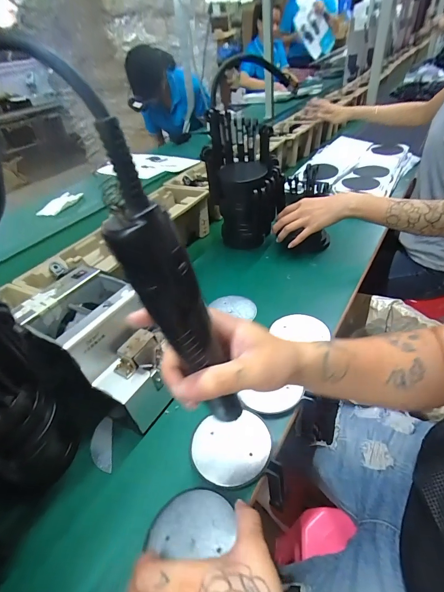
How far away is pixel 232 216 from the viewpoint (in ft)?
2.188

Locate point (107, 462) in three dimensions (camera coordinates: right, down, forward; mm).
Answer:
(-140, 205, 361)

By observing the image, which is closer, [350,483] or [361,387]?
[361,387]

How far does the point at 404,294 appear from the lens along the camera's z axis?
938 mm

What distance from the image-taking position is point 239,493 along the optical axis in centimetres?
32.0

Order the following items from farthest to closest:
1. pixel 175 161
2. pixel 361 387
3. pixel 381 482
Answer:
pixel 175 161 → pixel 381 482 → pixel 361 387

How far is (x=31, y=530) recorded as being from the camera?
1.054 feet

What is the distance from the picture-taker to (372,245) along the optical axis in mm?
653

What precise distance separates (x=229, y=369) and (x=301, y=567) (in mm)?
391

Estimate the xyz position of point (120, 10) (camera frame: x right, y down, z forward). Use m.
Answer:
(-0.544, -1.546, 1.857)

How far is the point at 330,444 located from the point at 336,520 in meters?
0.131

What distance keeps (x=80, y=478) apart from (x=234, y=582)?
237 millimetres

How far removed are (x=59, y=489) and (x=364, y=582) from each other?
1.291ft

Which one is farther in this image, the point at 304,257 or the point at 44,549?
the point at 304,257

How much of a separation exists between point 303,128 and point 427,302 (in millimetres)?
732

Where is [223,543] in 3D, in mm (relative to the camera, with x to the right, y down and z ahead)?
(2, 228, 259)

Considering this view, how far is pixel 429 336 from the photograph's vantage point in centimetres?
33.3

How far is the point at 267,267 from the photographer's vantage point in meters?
0.660

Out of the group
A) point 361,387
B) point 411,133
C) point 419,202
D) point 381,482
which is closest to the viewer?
point 361,387

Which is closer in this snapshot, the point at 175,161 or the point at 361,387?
the point at 361,387

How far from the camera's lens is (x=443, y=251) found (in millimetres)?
820

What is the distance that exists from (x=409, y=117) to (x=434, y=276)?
1.942 ft

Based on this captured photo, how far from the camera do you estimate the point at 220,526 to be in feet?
0.893
